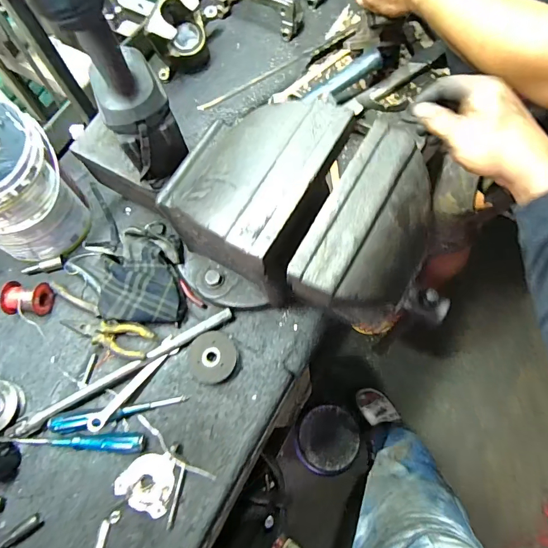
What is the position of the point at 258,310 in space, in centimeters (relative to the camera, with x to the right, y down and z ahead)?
(-2.5, 5.9, 63.1)

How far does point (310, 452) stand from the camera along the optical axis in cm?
124.2

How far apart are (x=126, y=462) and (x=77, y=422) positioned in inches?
3.67

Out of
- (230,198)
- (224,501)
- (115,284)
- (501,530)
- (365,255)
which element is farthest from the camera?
(501,530)

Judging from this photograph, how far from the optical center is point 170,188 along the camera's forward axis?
0.50 metres

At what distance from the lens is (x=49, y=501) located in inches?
22.24

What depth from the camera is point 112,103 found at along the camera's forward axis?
44.5cm

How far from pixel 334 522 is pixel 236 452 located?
881 mm

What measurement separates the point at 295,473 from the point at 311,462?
91mm

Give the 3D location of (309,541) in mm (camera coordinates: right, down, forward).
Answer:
(113, 839, 1205)

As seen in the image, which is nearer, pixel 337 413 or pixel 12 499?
pixel 12 499

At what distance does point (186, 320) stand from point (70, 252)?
23.8 cm

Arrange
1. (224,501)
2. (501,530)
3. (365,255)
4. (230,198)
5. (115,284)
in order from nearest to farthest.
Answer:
(365,255) → (230,198) → (224,501) → (115,284) → (501,530)

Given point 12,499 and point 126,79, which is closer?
point 126,79

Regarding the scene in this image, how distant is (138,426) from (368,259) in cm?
44.2

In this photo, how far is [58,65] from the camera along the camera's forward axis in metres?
0.64

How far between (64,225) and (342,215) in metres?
0.49

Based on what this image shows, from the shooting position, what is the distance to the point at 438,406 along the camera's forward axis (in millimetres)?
1389

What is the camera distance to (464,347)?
1352 millimetres

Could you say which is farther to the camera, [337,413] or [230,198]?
[337,413]

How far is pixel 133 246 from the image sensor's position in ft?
2.17

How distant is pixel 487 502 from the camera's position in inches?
50.03

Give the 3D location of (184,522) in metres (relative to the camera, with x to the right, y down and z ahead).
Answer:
(-0.128, 0.355, 0.556)
